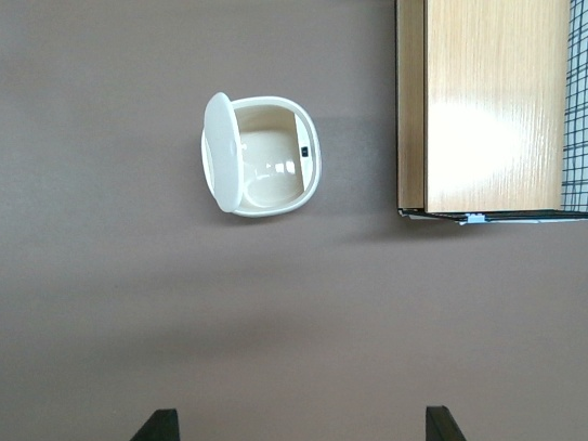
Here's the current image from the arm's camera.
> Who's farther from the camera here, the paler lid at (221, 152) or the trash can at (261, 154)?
trash can
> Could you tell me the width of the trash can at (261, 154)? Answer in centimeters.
13.5
